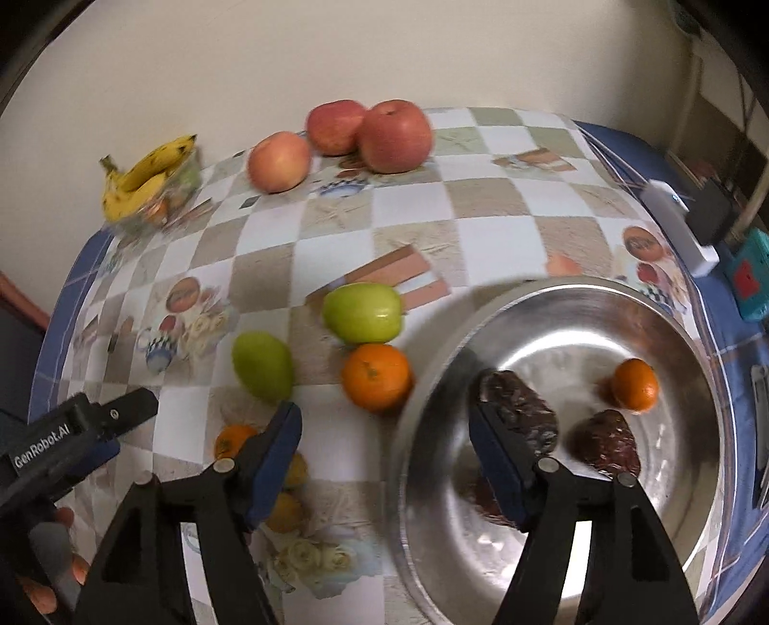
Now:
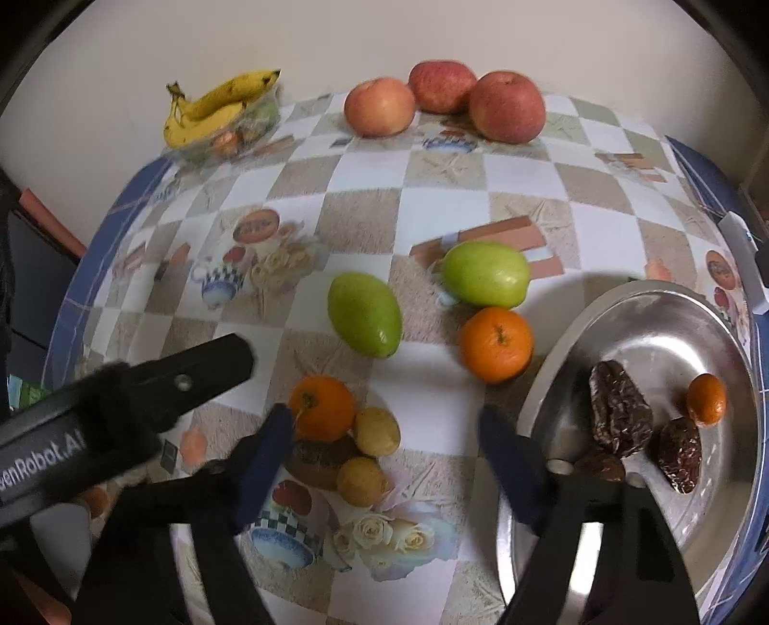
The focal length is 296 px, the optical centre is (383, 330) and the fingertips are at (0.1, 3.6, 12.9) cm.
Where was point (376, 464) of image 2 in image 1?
[290, 495]
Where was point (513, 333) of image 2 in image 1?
[383, 366]
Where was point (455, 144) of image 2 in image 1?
[347, 186]
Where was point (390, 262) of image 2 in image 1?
[289, 314]
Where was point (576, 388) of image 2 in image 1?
[472, 403]
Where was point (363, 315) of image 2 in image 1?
[256, 370]
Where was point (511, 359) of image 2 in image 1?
[385, 390]
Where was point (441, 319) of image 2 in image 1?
[335, 361]
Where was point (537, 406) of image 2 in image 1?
[411, 432]
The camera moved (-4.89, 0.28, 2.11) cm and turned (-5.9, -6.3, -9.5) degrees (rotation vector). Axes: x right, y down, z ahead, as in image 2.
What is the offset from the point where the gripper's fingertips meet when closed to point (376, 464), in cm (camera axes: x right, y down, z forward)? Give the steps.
In image 1: (290, 495)
Lens distortion: too large to triangulate
Depth ≈ 14.5 cm
Right of the camera ≈ -0.4 cm
Down from the camera ≈ 7.1 cm
Offset = (right, down, depth) - fingertips = (-0.4, 7.1, 14.5) - (0.1, 3.6, 12.9) = (-0.5, 3.5, 1.6) cm
Between the fingers? no
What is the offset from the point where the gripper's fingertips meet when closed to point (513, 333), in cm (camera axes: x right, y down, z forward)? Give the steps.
In image 1: (383, 366)
Lens distortion: too large to triangulate
Depth ≈ 13.5 cm
Right of the camera ≈ 6.4 cm
Down from the camera ≈ 0.2 cm
Offset = (right, down, depth) - fingertips = (6.4, 0.2, 13.5) - (0.1, 3.6, 12.9) = (6.3, -3.4, 0.6) cm
Between the fingers? no
